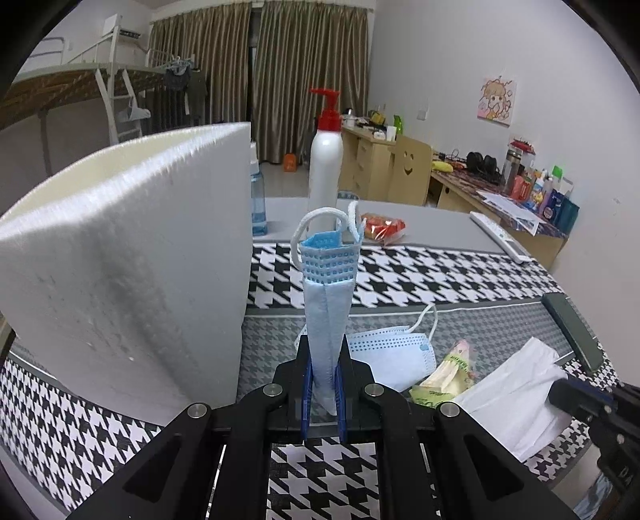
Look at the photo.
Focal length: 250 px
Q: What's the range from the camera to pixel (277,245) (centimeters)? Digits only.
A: 32.2
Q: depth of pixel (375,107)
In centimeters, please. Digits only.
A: 267.9
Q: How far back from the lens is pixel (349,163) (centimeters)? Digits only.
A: 227.4
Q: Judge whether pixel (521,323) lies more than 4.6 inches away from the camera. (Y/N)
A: Y.
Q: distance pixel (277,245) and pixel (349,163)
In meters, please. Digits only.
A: 2.270
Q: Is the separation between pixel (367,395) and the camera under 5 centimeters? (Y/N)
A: N.
